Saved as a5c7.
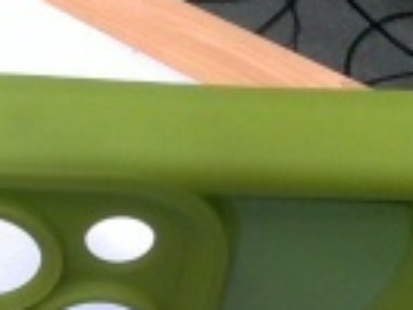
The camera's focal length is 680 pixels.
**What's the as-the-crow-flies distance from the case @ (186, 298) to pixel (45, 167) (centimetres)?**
About 2.3 cm.

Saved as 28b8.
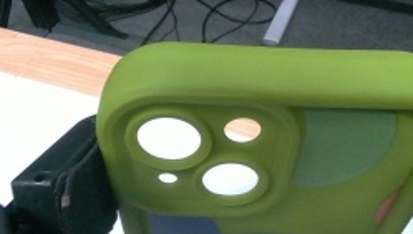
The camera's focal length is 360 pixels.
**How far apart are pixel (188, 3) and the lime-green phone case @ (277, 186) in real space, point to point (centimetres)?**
About 172.2 cm.

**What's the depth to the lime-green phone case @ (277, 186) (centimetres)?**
About 8.0 cm.

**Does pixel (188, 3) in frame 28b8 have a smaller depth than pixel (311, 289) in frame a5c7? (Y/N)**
N.

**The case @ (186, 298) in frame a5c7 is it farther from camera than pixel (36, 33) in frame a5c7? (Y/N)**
N.

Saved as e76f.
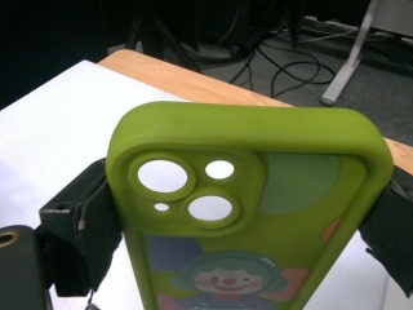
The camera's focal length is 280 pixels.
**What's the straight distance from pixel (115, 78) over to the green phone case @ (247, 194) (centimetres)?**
About 48.1 cm.

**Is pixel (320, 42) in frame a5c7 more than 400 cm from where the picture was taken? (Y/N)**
N.

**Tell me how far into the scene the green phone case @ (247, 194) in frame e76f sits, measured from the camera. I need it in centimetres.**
About 7.6 cm.

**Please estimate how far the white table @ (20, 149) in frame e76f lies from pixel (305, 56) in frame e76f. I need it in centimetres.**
About 165.4 cm.

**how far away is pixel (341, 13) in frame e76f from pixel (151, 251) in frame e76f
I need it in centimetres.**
About 221.9 cm.

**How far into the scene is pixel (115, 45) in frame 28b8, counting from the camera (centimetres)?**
About 151.9 cm.

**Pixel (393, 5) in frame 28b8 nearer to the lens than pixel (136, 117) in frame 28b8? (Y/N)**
N.

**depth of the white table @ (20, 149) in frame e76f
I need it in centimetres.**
About 39.3 cm.

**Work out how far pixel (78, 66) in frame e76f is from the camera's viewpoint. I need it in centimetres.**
About 52.5 cm.

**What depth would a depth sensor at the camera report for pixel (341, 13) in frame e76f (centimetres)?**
About 185.6 cm.

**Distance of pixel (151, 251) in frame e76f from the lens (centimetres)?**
About 9.4 cm.

